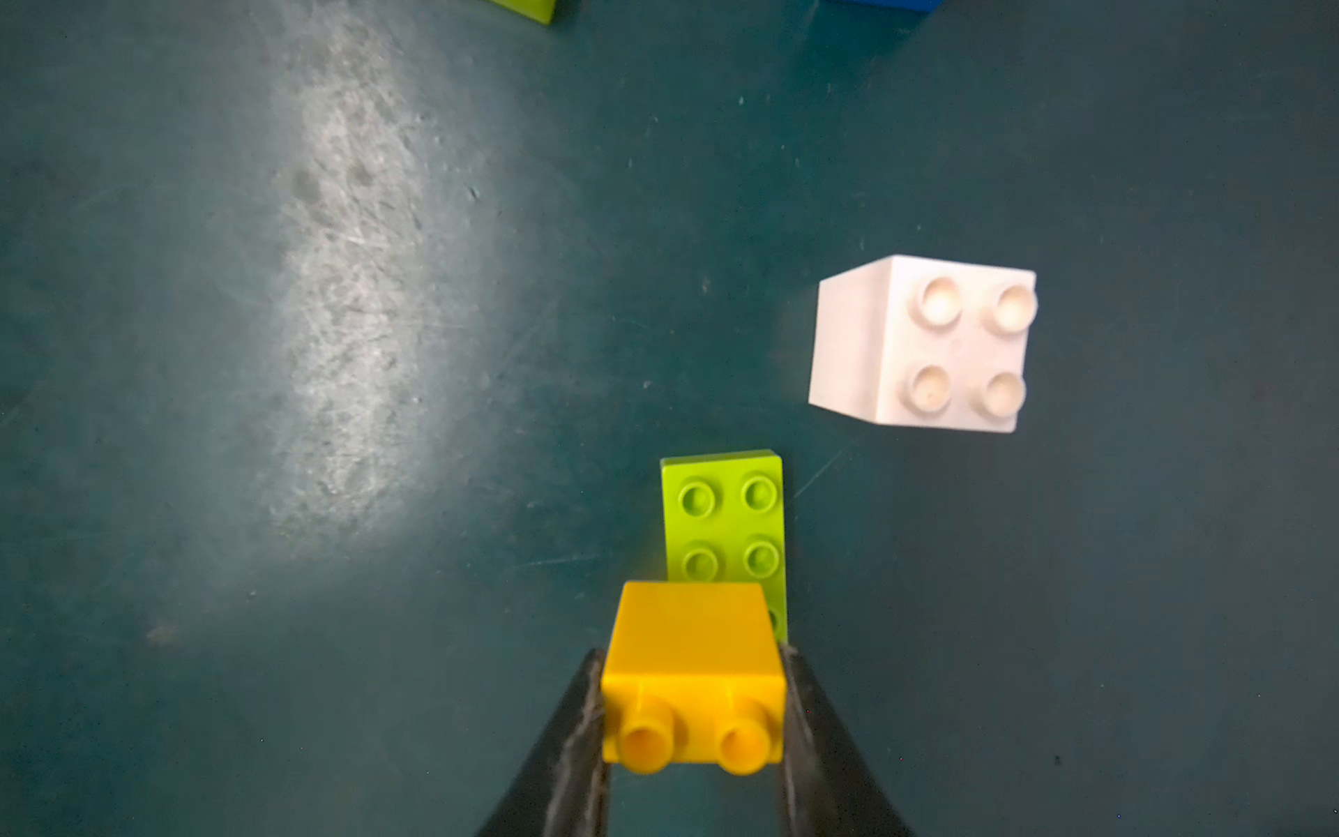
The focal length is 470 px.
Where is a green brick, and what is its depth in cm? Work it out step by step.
Pixel: (722, 489)
Edge pixels: (666, 551), (784, 545)
Size in the image = sqrt((784 - 666)^2 + (551 - 545)^2) = 118 px
True size: about 3.1 cm
Depth = focal length * true size / size in the image = 470 * 3.1 / 118 = 12.3 cm
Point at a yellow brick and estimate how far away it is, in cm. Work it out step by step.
Pixel: (694, 678)
Edge pixels: (602, 677), (784, 679)
Size in the image = sqrt((784 - 602)^2 + (679 - 677)^2) = 182 px
True size: about 3.1 cm
Depth = focal length * true size / size in the image = 470 * 3.1 / 182 = 8.0 cm
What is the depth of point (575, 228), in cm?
12.6
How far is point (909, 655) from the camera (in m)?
0.152
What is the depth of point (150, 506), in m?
0.117
